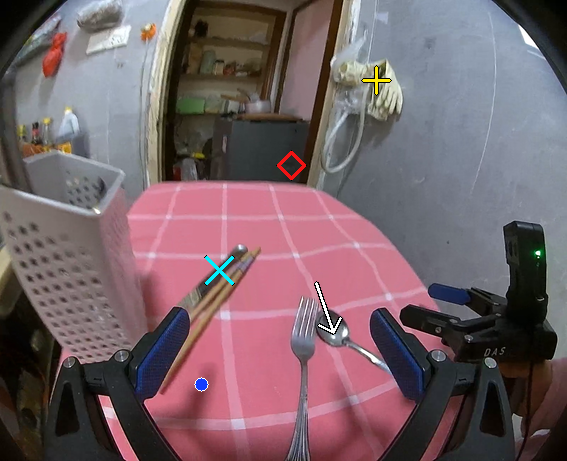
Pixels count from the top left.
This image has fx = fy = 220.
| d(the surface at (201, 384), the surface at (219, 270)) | 0.147 meters |
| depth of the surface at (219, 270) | 0.265 meters |
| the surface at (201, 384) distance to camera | 0.141 meters |
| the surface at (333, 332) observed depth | 0.205 meters |
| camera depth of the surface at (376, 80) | 0.578 meters |
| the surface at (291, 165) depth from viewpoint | 1.288 meters |
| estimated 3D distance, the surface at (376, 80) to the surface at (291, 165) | 0.778 meters |
